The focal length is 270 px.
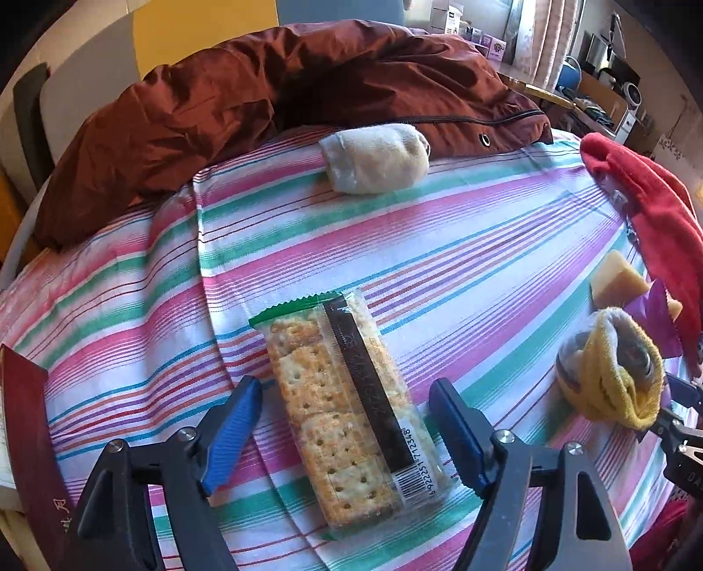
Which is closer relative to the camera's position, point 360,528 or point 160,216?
point 360,528

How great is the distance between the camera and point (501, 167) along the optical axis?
0.21 metres

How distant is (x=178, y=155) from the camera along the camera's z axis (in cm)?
15.2

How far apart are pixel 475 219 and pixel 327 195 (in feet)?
0.35

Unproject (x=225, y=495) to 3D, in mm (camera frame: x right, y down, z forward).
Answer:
(-53, 82, 89)

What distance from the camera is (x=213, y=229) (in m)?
0.16

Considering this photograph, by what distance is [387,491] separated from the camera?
0.08 m

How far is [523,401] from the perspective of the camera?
112 millimetres

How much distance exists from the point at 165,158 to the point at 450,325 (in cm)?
22.3

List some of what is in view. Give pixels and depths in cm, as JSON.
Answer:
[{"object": "cracker packet", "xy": [347, 412], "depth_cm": 9.3}, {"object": "white sock roll", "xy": [373, 158], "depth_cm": 14.5}, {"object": "striped cloth", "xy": [461, 245], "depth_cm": 15.8}, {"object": "brown jacket", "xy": [246, 113], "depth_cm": 16.8}]

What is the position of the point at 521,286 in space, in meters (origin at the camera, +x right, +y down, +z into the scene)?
(0.112, -0.013, 0.146)

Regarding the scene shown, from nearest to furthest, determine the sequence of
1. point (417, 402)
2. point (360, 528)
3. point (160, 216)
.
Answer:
point (360, 528), point (417, 402), point (160, 216)

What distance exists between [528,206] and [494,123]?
117 millimetres

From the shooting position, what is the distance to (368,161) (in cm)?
14.6

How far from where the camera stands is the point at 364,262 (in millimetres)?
148

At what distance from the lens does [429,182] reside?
0.19m

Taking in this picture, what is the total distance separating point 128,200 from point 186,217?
6.3cm

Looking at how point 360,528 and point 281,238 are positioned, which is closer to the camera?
point 360,528
